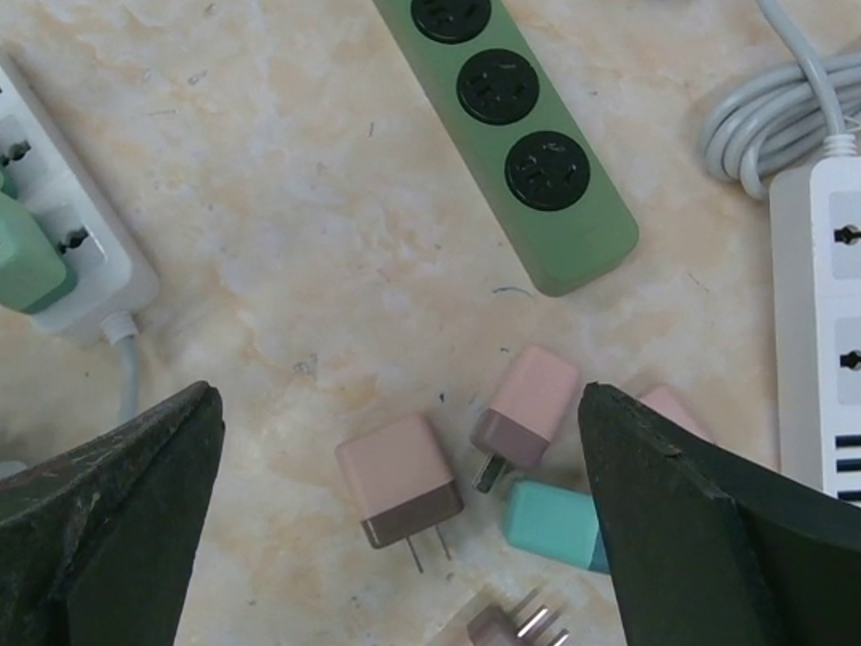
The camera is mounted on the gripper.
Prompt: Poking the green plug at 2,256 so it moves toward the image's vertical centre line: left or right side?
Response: left

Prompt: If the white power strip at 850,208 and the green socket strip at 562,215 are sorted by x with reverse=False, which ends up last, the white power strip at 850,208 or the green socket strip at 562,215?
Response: the white power strip

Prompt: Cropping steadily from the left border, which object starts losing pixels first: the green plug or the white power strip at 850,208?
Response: the green plug

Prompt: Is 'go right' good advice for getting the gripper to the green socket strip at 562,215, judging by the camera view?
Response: yes

